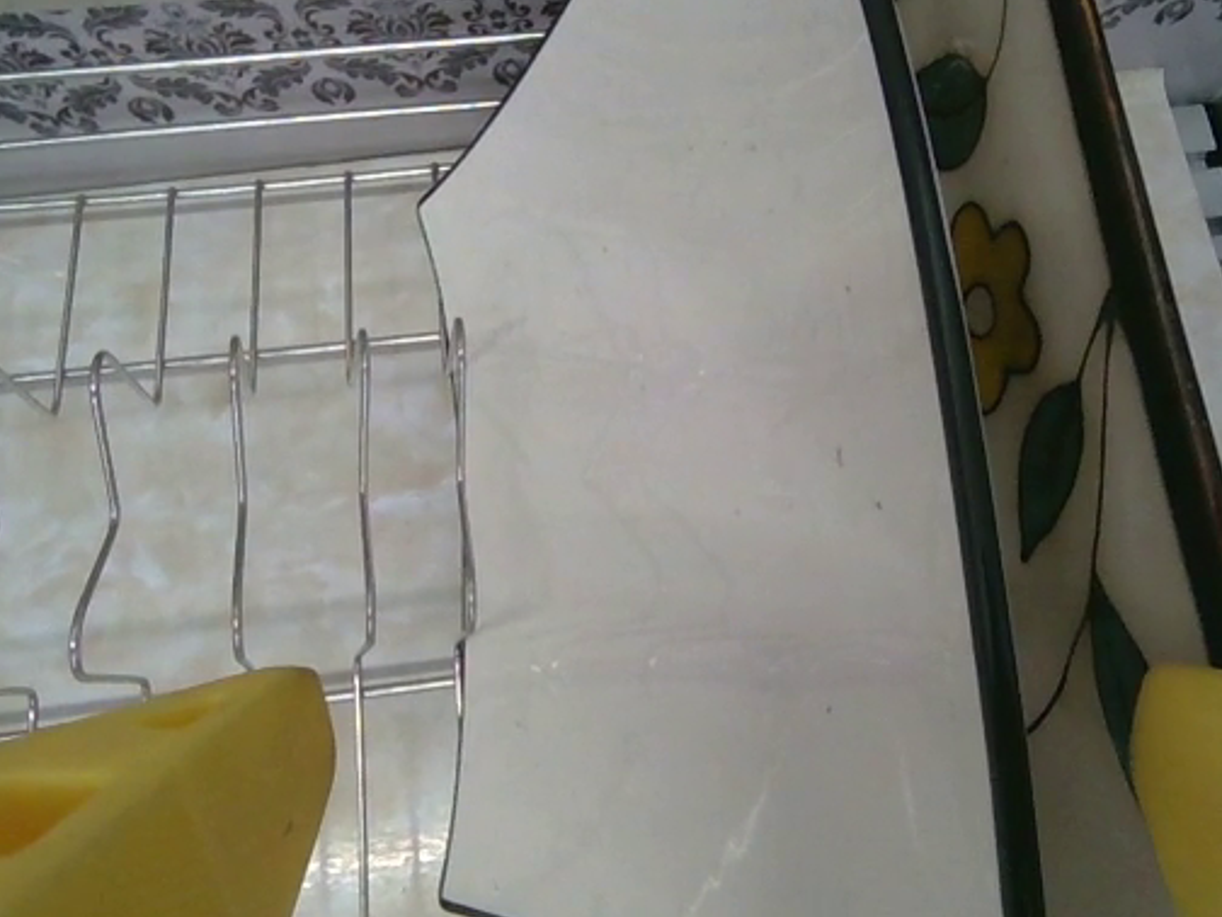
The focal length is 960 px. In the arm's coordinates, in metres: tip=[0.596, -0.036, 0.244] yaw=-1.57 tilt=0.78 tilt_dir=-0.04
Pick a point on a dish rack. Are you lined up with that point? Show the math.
Dish rack: at (212, 411)
Spot straight below the gripper: (703, 692)
Offset right in the image: about -0.170 m
Offset up in the image: about 0.093 m
Image right, in the arm's axes = (cos(yaw), sin(yaw)) = (cos(-1.57), sin(-1.57)) = (0.001, -1.000)
Image up, in the arm's axes = (-sin(yaw), cos(yaw)) = (1.000, 0.001)
Move = offset right * image right + offset up * image up = -0.170 * (0.001, -1.000) + 0.093 * (1.000, 0.001) = (0.093, 0.170) m
New position = tip + move = (0.596, -0.036) + (0.093, 0.170) = (0.689, 0.134) m
Length of the move = sqrt(0.093^2 + 0.170^2) = 0.194 m
Lined up (within 0.02 m)? 0.194 >= 0.02, so no
